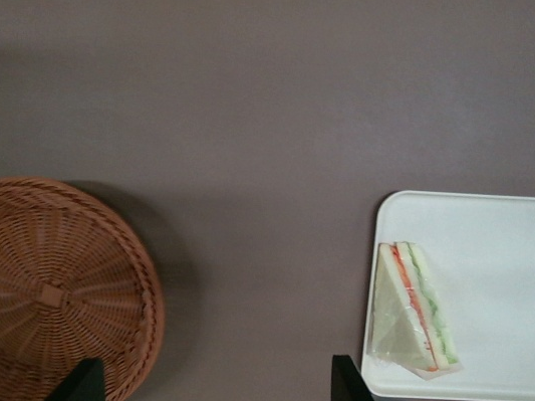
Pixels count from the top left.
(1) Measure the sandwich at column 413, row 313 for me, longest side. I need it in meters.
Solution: 0.152 m
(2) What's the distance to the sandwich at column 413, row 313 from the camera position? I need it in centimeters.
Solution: 41.5 cm
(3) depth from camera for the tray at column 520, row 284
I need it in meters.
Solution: 0.475 m
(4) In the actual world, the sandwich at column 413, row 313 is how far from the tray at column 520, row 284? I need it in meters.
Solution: 0.167 m
